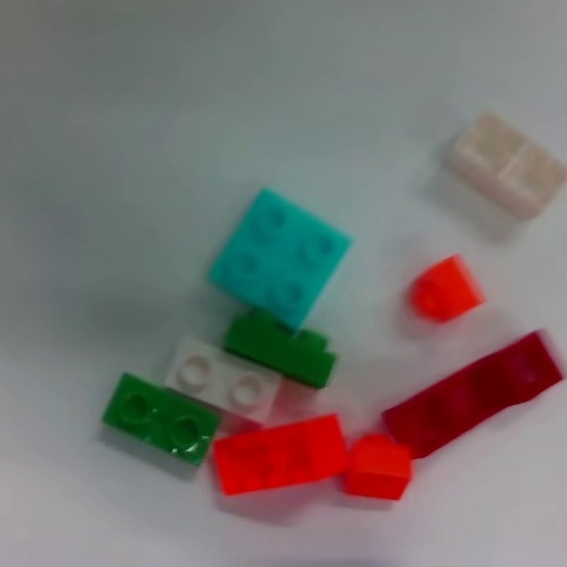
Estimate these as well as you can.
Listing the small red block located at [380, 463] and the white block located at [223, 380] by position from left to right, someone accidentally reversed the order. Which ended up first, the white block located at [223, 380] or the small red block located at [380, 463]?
The small red block
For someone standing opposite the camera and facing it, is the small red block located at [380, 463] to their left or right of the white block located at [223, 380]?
Left
